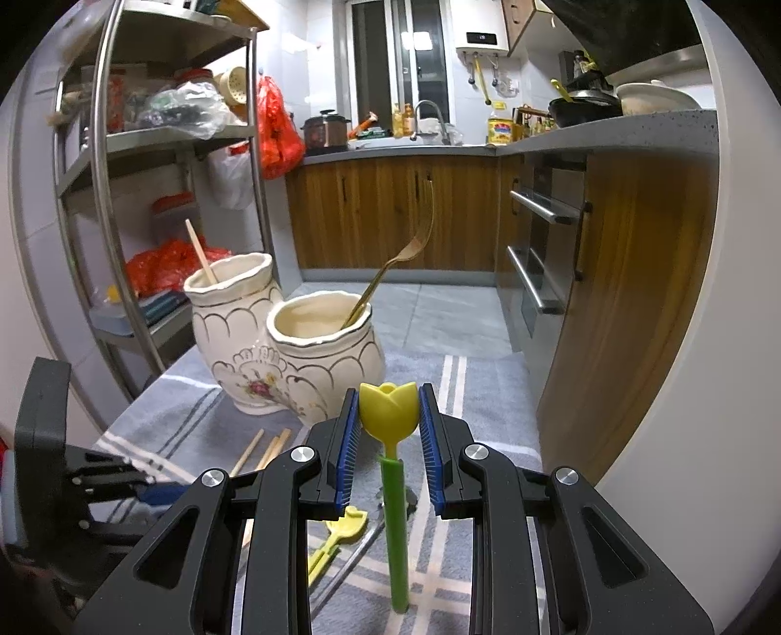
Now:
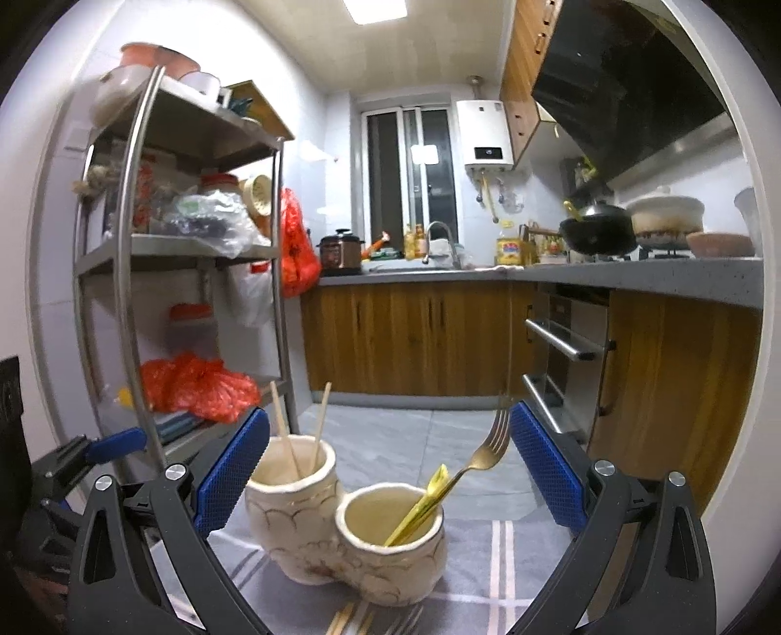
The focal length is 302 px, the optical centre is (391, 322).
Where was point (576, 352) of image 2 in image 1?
[553, 214]
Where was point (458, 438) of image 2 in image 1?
[442, 310]
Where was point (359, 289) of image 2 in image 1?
[345, 165]
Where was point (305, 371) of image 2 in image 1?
[293, 250]
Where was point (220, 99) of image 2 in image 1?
[187, 5]
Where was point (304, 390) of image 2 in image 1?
[292, 268]
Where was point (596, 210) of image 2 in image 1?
[587, 94]
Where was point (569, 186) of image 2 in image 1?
[568, 76]
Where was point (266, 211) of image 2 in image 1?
[245, 99]
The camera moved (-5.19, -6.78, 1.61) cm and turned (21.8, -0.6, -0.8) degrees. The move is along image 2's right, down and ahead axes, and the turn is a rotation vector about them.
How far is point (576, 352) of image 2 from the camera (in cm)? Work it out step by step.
In image 1: (553, 214)
Lens distortion: too large to triangulate
Depth ≈ 54.4 cm
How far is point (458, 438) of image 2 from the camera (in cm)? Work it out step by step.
In image 1: (442, 310)
Lens distortion: too large to triangulate
Depth ≈ 136.2 cm
